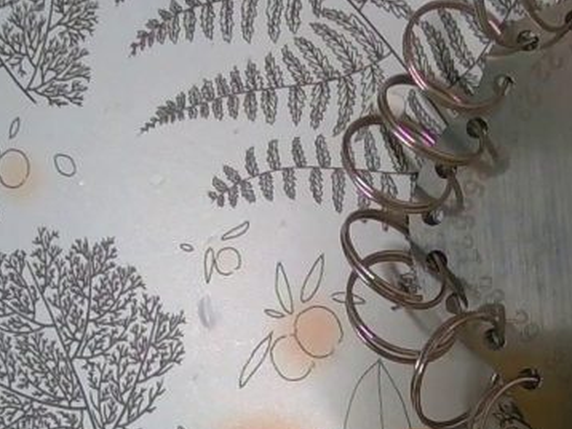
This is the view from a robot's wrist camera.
Operator: How much distance separates the camera from the point at column 387, row 378? Reply in plain English.
Robot: It's roughly 123 mm from the lens.
Operator: 75 mm: is the point at column 500, row 399 farther than that from the camera?
Robot: Yes.
Operator: What distance is the point at column 465, row 335 from the camera at? Reply in plain English.
Robot: I'd say 119 mm.
Operator: Tell me how far into the scene the point at column 400, row 303 sits, measured from the camera. Reply in plain English.
Robot: It's about 123 mm away.
